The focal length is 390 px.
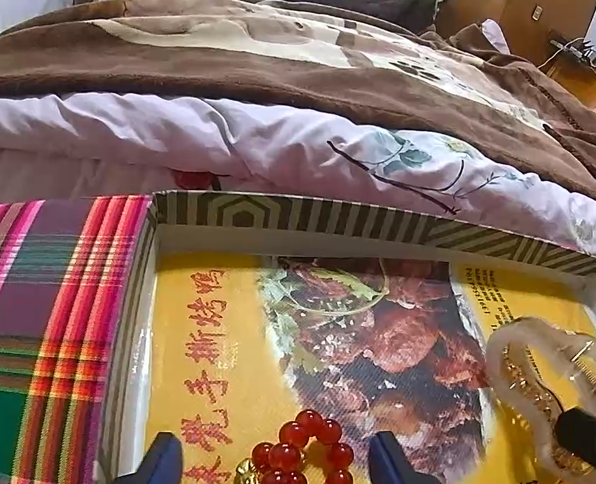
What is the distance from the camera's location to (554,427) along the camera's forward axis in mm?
137

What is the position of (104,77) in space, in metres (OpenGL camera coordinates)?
(-0.258, 0.246, -0.467)

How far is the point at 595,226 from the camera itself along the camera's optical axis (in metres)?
0.57

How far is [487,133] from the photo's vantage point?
0.70m

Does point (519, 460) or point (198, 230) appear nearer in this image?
point (519, 460)

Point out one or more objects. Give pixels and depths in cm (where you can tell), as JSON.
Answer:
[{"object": "shallow box tray", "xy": [347, 219], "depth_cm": 20.6}, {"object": "clip", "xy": [538, 361]}, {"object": "bed", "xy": [284, 84], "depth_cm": 56.2}]

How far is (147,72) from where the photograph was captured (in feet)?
1.64

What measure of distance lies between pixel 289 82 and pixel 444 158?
256 mm

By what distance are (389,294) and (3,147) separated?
0.50 m

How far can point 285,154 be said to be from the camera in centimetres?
46.7

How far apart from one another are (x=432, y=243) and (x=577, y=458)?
143mm

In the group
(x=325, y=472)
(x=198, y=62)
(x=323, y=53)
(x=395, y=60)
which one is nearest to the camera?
(x=325, y=472)

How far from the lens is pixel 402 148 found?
0.50 metres

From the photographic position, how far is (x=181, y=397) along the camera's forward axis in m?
0.14

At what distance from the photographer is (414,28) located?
2.02 m

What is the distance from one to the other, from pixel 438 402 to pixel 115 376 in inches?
5.29

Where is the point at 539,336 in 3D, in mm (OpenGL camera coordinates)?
(112, -37, -152)

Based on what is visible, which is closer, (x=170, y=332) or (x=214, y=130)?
(x=170, y=332)
